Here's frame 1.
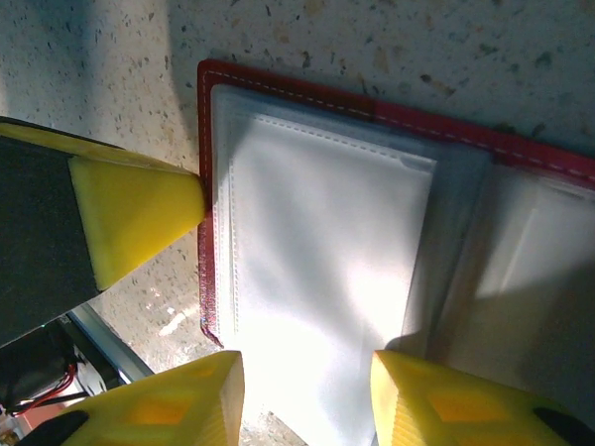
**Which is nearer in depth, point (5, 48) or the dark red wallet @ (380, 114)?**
Should be the dark red wallet @ (380, 114).

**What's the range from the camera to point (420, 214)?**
I'd estimate 2.9 in.

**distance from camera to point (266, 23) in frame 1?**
3.7 in.

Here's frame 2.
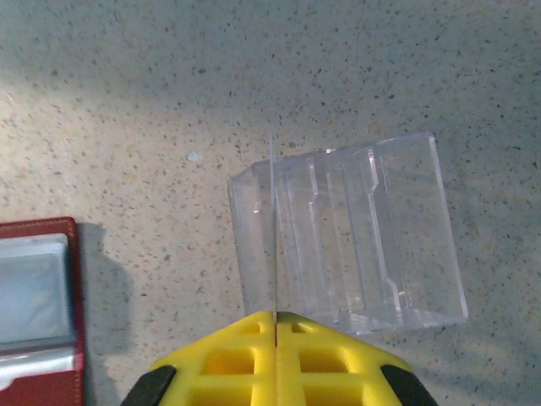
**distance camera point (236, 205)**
Its depth is about 9.2 in.

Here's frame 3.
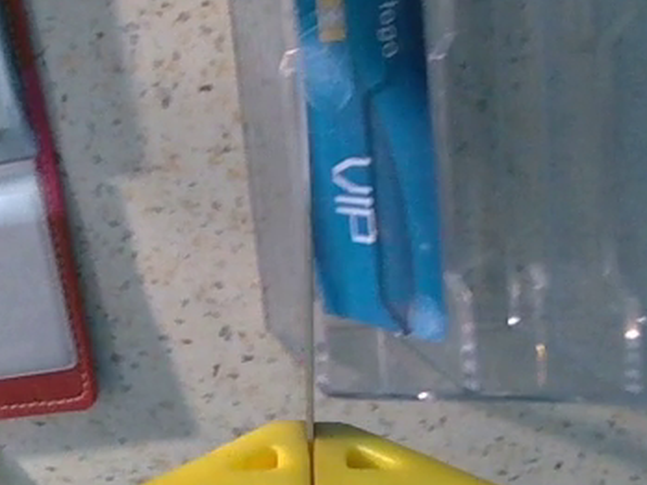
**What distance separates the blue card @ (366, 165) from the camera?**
Looks like 6.6 in.

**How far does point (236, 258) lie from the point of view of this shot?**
8.3 in or so.

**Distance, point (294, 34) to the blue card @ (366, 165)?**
Roughly 1.8 in in a straight line.

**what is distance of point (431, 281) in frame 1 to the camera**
Estimated at 3.1 in.

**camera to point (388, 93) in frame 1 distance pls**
Depth: 3.1 in.

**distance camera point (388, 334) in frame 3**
About 7.7 in from the camera.

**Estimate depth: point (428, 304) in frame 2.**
About 9.2 in.

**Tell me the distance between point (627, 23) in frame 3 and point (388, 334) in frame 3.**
That's roughly 4.1 in.

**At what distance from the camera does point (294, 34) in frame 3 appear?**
Its depth is about 7.5 in.

